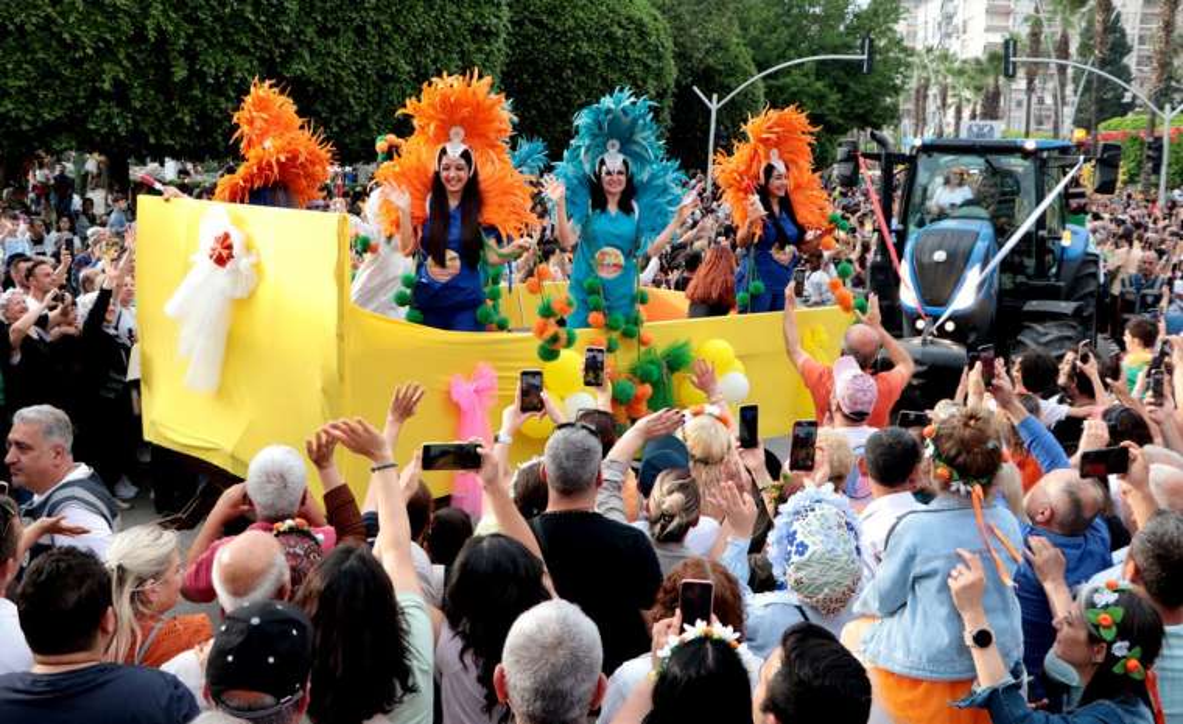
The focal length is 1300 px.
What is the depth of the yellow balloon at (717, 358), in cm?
827.3
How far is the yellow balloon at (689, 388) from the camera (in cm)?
814.8
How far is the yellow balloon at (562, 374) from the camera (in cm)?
758.2
